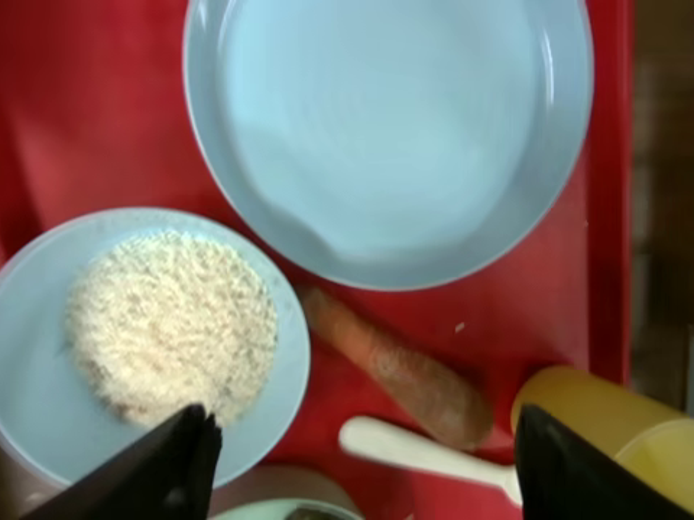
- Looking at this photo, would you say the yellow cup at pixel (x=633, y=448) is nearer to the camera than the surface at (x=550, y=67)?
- Yes
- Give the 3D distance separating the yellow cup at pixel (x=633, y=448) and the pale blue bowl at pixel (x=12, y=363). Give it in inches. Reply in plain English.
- The Euclidean distance from the yellow cup at pixel (x=633, y=448) to the pale blue bowl at pixel (x=12, y=363) measures 9.6 inches.
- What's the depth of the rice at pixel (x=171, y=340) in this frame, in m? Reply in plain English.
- The distance from the camera to the rice at pixel (x=171, y=340) is 0.207 meters.
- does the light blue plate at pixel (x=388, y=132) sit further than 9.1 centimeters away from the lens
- Yes
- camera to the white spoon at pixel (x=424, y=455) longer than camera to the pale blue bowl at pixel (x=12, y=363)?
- Yes
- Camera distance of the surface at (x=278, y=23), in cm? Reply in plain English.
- The camera sees the surface at (x=278, y=23) at a depth of 20.2 centimeters.
